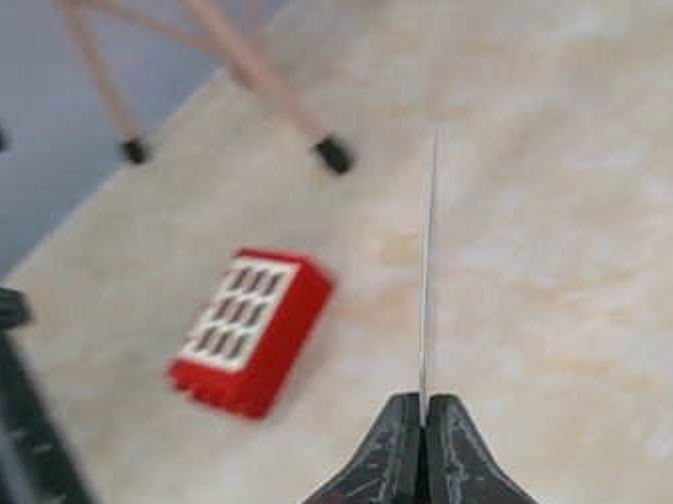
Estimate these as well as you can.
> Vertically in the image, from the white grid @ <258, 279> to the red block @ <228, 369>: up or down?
down
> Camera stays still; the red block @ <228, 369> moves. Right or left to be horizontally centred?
right
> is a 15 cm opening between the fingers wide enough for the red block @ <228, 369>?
yes
